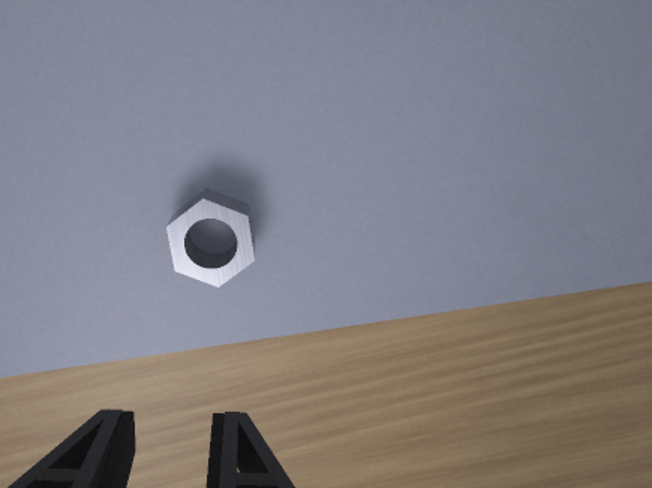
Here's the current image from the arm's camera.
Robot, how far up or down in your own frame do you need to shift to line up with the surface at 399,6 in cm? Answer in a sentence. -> The gripper's vertical error to the surface at 399,6, expressed in its own frame, is 5.9cm up.
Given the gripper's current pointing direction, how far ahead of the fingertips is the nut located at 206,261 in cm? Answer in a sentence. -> Projected onto the approach axis, the distance from the fingertips to the nut located at 206,261 comes to 10.6cm.
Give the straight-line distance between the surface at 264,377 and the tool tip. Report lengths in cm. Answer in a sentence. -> The surface at 264,377 is located 13.4cm from the end effector's fingertips.
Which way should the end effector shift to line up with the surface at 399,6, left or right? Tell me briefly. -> The surface at 399,6 lies to the gripper's right.
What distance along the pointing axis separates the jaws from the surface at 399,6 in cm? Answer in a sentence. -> Depth-wise, along the approach, the surface at 399,6 lies in front of the fingers by 11.6cm.
